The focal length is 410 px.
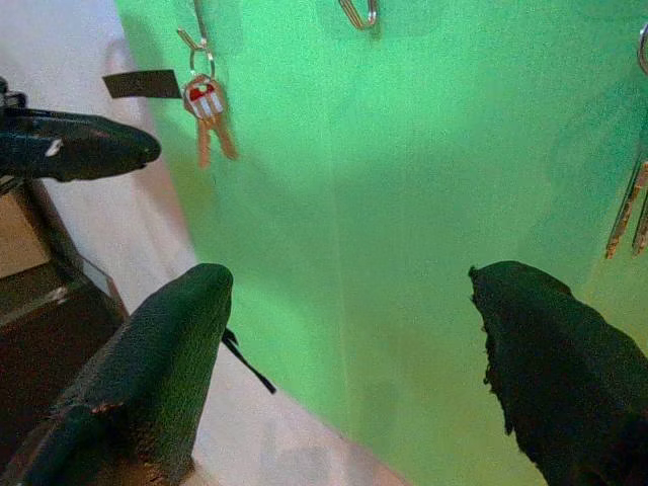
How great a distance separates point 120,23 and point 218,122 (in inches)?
3.86

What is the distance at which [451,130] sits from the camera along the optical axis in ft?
0.474

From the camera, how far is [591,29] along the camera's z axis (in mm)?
106

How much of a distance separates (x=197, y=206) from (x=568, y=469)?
274mm

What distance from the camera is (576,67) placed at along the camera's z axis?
11.1 centimetres

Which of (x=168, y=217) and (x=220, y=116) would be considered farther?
(x=168, y=217)

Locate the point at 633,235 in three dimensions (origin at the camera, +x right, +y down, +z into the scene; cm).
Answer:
(9.1, -0.1, 12.0)

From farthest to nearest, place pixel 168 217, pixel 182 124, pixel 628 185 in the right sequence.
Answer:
pixel 168 217
pixel 182 124
pixel 628 185

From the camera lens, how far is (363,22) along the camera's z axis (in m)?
0.148

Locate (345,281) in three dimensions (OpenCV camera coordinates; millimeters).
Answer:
(12, 24, 224)

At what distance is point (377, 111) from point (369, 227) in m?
0.055

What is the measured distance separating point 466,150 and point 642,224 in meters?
0.056

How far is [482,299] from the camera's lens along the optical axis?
9.7 cm

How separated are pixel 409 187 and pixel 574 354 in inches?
4.29

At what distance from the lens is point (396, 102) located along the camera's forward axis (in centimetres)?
15.4

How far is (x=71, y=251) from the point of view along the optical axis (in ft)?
2.220

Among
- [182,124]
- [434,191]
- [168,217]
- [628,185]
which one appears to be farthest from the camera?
[168,217]

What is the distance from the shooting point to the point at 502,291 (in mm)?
88

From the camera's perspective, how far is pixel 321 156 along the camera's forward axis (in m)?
0.194

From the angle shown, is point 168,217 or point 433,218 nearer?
point 433,218

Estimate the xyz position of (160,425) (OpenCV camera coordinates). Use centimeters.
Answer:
(-2.5, 2.9, 6.2)

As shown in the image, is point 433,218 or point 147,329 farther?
point 433,218

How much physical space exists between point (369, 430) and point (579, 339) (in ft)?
0.805
